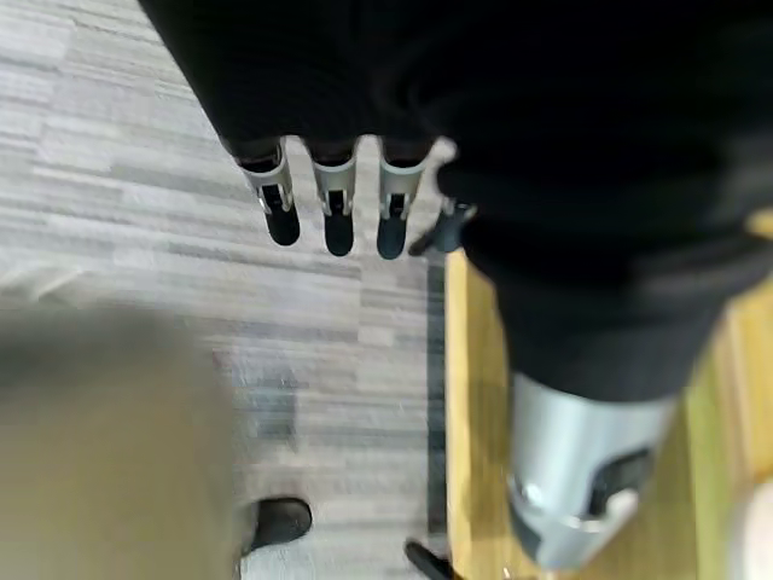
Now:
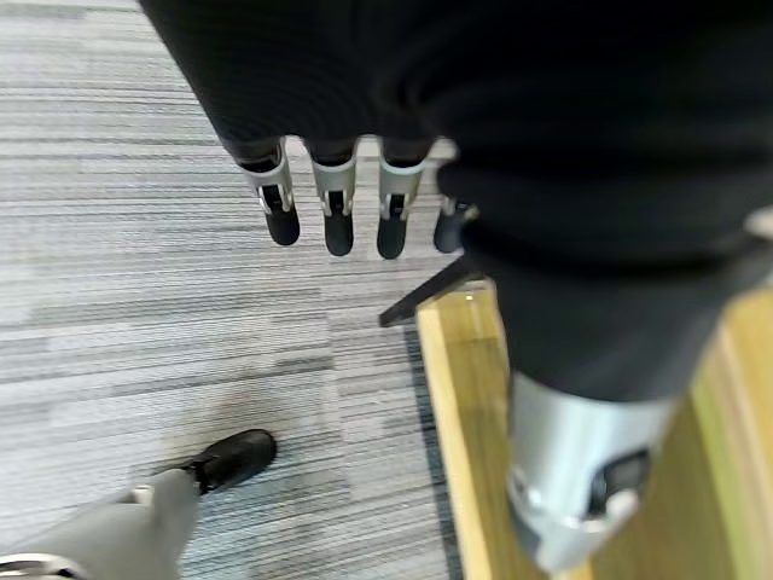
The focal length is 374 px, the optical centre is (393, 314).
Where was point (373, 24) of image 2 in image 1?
on the gripper
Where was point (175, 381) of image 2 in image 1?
[225, 253]
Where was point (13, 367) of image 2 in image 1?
[89, 206]
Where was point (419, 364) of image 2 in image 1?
[436, 296]
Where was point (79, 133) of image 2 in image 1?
hidden
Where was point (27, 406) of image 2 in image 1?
[93, 241]
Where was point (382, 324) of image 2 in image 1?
[410, 253]
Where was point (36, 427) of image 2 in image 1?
[98, 260]
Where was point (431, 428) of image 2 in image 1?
[437, 353]
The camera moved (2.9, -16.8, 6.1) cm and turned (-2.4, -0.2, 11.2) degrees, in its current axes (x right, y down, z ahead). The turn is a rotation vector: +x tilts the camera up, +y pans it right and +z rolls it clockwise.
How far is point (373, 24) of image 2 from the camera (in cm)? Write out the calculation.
Same point in image 1: it moves with the camera, so can't triangulate
Estimated depth ≈ 4.9 cm
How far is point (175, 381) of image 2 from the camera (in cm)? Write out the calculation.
Same point in image 1: (225, 253)
Lens distortion: small
Without the rotation = (225, 253) rotated by (2.4, 0.2, -11.2) degrees = (215, 271)
Shift in y = 271 - 381 = -110 px
Pixels from centre = 271 - 314 = -43 px
Depth = (focal length × move down - pixels from centre × move ahead) / shift = (374 × (-16.8) - (-43) × 6.1) / (-110) = (-6283.2 - (-262.3)) / (-110) = -6020.9 / (-110) = 54.7 cm
